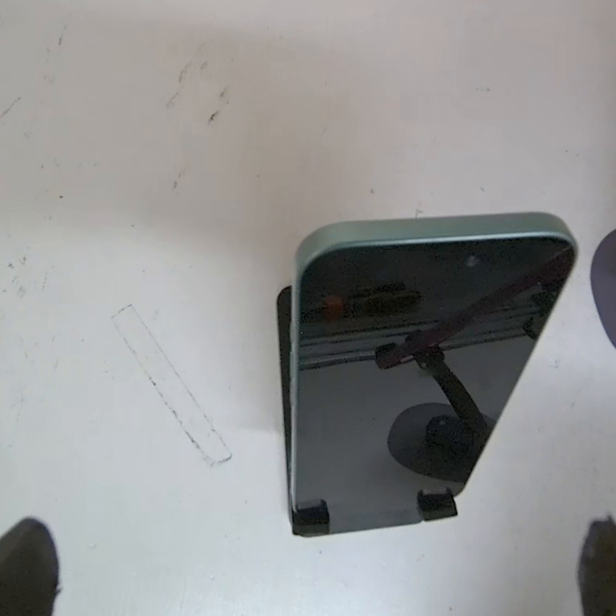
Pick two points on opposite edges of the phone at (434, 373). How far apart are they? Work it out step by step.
True span ≈ 7.8 cm
Opposite edges: (283, 380), (523, 369)
Span in pixels = √((523 − 283)² + (380 − 369)²) = 240 px
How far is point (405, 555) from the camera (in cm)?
27.0
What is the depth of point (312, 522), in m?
0.243
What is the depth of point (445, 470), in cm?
21.8
